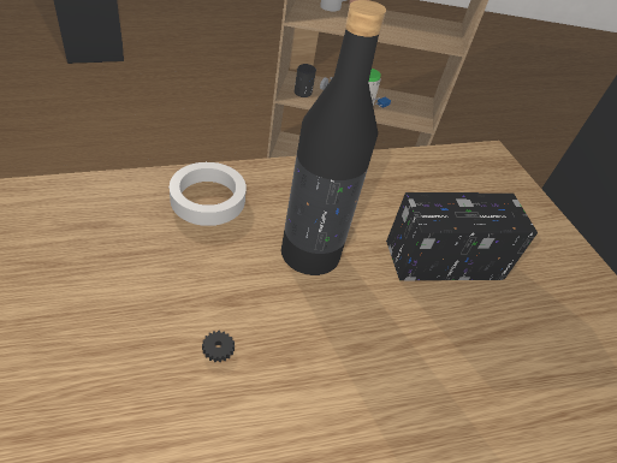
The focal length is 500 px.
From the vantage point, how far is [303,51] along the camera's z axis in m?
2.822

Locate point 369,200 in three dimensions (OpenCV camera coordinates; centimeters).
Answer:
(8.5, -4.4, 73.1)

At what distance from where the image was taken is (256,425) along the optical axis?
1.547 ft

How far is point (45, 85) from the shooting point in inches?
96.55

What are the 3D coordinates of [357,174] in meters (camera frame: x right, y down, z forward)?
(0.048, -0.056, 0.517)

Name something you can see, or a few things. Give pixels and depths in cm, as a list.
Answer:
- bottle [334,150]: 48.6 cm
- gear [215,351]: 51.0 cm
- box [458,236]: 58.4 cm

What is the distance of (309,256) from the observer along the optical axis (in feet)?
1.943

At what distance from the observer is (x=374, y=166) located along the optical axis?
78.8 cm

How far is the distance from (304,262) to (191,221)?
163 millimetres

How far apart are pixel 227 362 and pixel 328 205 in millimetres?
197

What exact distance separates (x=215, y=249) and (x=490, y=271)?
337mm

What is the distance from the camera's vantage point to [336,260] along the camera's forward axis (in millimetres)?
615

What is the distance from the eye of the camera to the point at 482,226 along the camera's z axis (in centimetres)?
59.2

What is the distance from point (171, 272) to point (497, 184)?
19.95 inches

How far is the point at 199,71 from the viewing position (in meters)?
2.741
